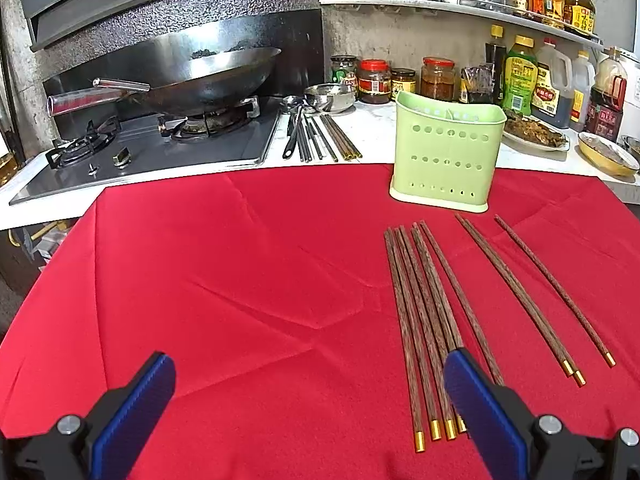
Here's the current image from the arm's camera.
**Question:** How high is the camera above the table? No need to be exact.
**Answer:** 25 cm.

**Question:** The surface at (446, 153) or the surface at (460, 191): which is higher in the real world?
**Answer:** The surface at (446, 153).

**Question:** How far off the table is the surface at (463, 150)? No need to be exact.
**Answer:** 9 cm.

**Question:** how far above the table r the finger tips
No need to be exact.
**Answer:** 13 cm.

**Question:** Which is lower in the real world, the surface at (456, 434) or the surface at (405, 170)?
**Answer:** The surface at (456, 434).

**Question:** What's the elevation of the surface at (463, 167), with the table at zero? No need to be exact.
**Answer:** 6 cm.

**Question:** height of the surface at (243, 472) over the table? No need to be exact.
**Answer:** 0 cm.

